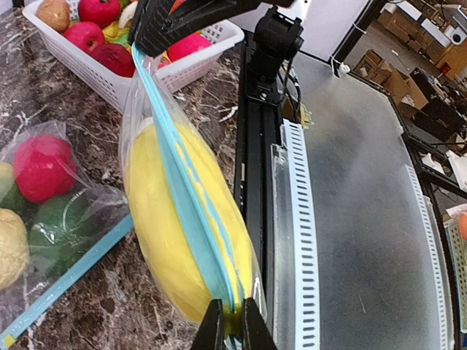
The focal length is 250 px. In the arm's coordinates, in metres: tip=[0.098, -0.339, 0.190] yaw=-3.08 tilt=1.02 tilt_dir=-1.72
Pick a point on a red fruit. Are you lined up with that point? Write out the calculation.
Red fruit: at (44, 165)
Spot straight below the gripper: (233, 308)
Offset right in the image ≈ -0.152 m
Offset up in the image ≈ 0.111 m
Image right, in the arm's axes = (cos(yaw), sin(yaw)) = (cos(-3.08), sin(-3.08)) = (-0.998, -0.062)
Image up, in the arm's axes = (-sin(yaw), cos(yaw)) = (0.062, -0.998)
Move = offset right × image right + offset up × image up = -0.152 × (-0.998, -0.062) + 0.111 × (0.062, -0.998) = (0.159, -0.101) m
Target = tip + move = (0.098, -0.339) + (0.159, -0.101) = (0.257, -0.440) m
Length of the move = √(0.159² + (-0.101)²) = 0.188 m
Lined up (within 0.02 m)? 0.188 ≥ 0.02, so no
